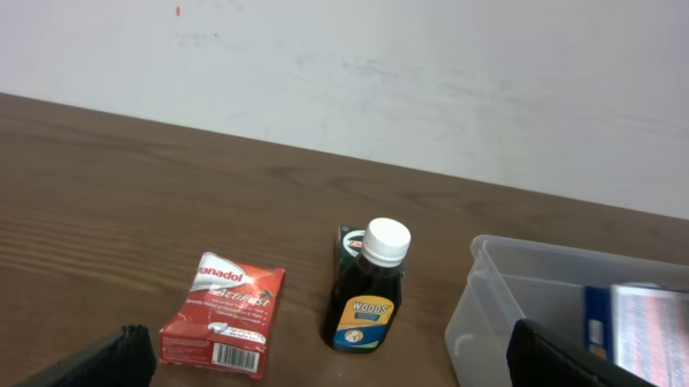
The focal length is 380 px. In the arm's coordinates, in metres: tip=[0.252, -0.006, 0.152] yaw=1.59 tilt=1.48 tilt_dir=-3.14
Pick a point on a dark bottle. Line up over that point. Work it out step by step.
Dark bottle: at (367, 289)
Going straight down, the gripper lands: below the picture
Error right in the picture: about 0.052 m
Error up in the picture: about 0.128 m
Picture right, in the arm's axes = (cos(yaw), sin(yaw)) = (cos(1.59), sin(1.59)) = (-0.019, 1.000)
Picture up, in the arm's axes = (-sin(yaw), cos(yaw)) = (-1.000, -0.019)
Move = error right * picture right + error up * picture up = 0.052 * (-0.019, 1.000) + 0.128 * (-1.000, -0.019) = (-0.129, 0.050) m
New position = tip + move = (0.252, -0.006) + (-0.129, 0.050) = (0.123, 0.044) m
Distance to move = sqrt((-0.129)^2 + 0.050^2) = 0.138 m
Lined up already (within 0.02 m)? 0.138 >= 0.02, so no
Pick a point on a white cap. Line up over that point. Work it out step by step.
White cap: at (386, 238)
Going straight down, the gripper lands: below the picture
Error right in the picture: about 0.056 m
Error up in the picture: about 0.136 m
Picture right, in the arm's axes = (cos(yaw), sin(yaw)) = (cos(1.59), sin(1.59)) = (-0.019, 1.000)
Picture up, in the arm's axes = (-sin(yaw), cos(yaw)) = (-1.000, -0.019)
Move = error right * picture right + error up * picture up = 0.056 * (-0.019, 1.000) + 0.136 * (-1.000, -0.019) = (-0.137, 0.053) m
New position = tip + move = (0.252, -0.006) + (-0.137, 0.053) = (0.115, 0.047) m
Distance to move = sqrt((-0.137)^2 + 0.053^2) = 0.147 m
Lined up already (within 0.02 m)? 0.147 >= 0.02, so no
